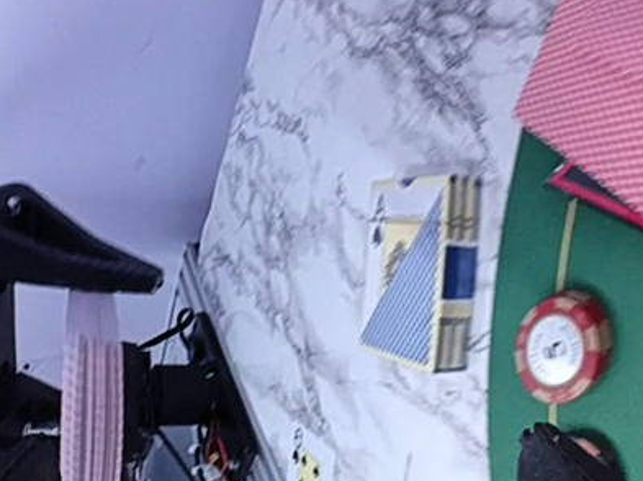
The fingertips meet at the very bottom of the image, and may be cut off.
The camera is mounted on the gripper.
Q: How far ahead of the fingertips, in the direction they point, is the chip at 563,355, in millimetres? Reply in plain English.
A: The gripper's remaining advance to be level with the chip at 563,355 is 75 millimetres.
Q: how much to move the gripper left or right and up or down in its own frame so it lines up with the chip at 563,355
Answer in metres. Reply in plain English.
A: The sideways and vertical offset from the gripper's axis to the chip at 563,355 is 0.101 metres to the right and 0.049 metres down.
